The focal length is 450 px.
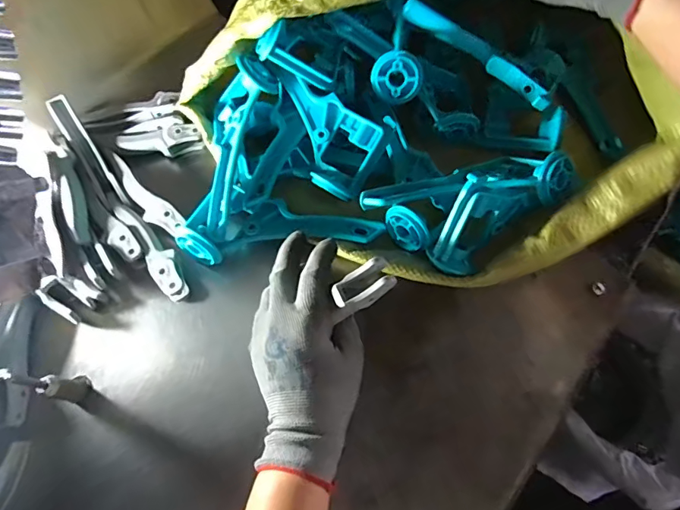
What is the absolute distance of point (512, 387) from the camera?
0.367 m

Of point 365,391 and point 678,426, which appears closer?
point 365,391

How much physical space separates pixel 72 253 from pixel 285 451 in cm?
24.6

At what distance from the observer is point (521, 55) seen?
0.459 metres

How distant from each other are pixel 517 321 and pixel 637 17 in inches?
9.47

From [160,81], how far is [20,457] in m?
0.389

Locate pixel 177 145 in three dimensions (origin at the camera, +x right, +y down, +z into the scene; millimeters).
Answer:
(-161, -109, 436)

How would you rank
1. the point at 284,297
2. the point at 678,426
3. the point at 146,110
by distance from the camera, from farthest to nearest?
the point at 678,426 → the point at 146,110 → the point at 284,297

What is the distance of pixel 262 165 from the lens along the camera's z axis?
0.406 metres

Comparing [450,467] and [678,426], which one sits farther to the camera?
[678,426]

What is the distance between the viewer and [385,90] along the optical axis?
40.5 centimetres

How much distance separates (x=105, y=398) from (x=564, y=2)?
46.9cm

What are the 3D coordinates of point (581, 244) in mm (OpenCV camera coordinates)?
(187, -8, 344)

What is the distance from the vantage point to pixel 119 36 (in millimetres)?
453

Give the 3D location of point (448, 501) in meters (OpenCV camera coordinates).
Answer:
(0.081, 0.183, 0.339)

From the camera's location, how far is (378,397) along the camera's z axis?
1.183 ft

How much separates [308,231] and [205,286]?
0.339 feet

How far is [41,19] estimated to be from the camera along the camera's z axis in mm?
388

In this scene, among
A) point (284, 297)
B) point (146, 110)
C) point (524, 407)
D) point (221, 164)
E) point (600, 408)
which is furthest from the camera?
point (600, 408)

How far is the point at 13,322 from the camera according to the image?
368mm

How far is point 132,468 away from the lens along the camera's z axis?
35.1cm

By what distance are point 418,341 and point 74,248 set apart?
304mm

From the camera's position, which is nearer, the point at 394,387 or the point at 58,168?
the point at 394,387
